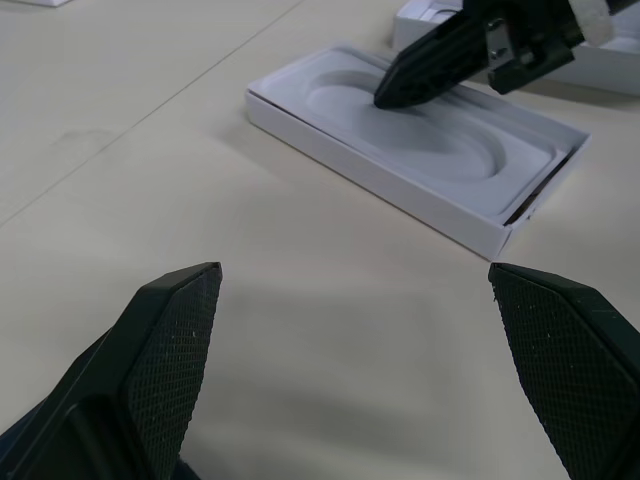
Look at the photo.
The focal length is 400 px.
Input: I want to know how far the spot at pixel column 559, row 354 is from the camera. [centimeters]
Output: 7.3
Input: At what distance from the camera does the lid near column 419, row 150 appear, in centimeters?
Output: 21.9
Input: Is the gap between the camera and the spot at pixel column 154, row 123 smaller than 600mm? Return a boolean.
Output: True
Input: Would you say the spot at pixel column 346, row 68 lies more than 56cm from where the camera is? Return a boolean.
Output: False
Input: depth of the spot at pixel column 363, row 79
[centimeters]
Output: 24.9
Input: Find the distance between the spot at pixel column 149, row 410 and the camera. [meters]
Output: 0.062
